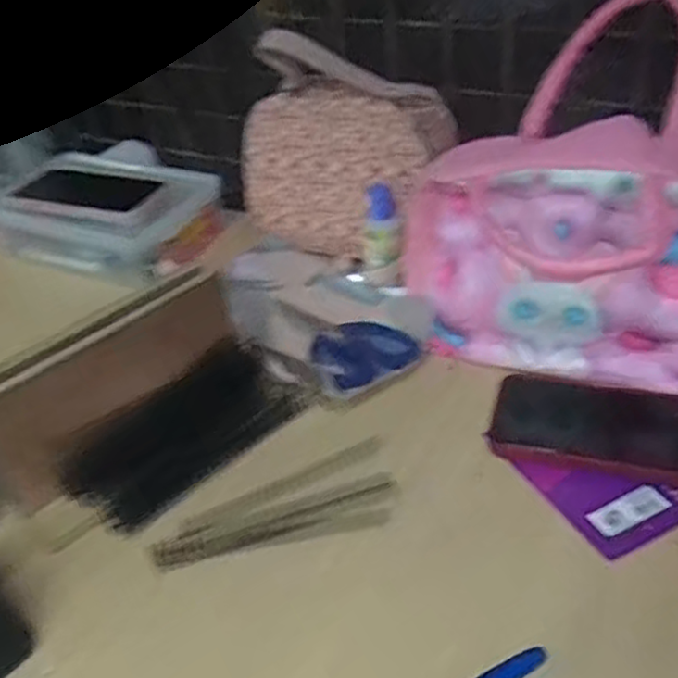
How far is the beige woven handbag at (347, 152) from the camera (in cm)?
68.8
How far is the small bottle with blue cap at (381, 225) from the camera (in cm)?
64.8
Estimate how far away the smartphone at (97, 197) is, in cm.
76.8
